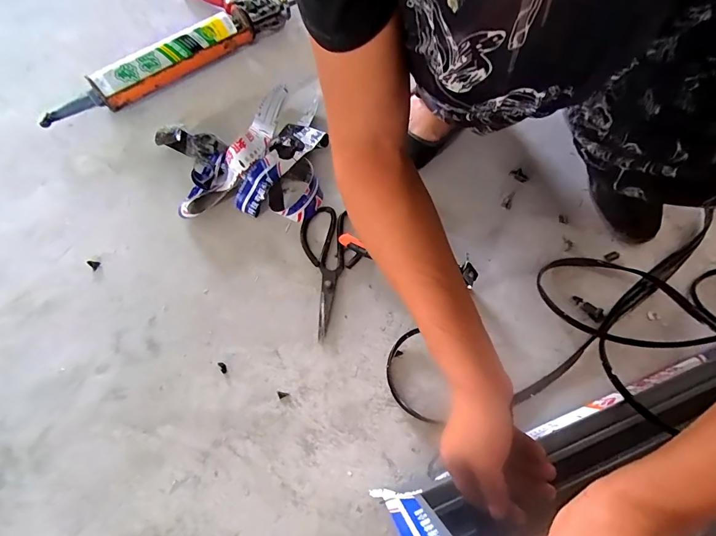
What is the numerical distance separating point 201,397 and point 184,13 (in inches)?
25.40

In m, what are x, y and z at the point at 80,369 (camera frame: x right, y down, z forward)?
(-0.312, 0.114, 0.429)

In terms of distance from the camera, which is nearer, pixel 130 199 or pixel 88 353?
pixel 88 353

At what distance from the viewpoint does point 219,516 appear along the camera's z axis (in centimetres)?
38.3

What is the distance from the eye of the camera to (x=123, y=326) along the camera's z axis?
449 mm

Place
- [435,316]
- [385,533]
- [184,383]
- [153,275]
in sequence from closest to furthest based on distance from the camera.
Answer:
[435,316] → [385,533] → [184,383] → [153,275]

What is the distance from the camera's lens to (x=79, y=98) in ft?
1.69

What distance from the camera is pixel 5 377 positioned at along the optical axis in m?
0.42

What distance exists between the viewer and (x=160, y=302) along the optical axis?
0.46 m

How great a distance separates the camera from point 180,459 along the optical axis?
0.40 m

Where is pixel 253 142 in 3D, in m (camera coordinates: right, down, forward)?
(-0.133, -0.160, 0.487)

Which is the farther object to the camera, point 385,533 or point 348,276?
point 348,276

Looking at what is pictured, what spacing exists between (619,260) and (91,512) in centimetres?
68.2

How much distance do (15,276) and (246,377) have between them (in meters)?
0.31

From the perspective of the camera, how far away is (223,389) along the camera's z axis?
16.94 inches

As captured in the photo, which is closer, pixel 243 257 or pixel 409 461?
pixel 409 461

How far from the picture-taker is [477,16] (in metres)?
0.17

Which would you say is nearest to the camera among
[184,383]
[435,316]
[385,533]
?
[435,316]

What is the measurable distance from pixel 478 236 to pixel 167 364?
422mm

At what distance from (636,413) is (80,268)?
0.66 meters

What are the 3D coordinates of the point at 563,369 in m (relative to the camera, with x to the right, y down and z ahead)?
(0.245, 0.122, 0.456)

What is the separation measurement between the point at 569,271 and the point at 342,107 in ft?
1.25

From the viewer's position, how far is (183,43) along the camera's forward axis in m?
0.55
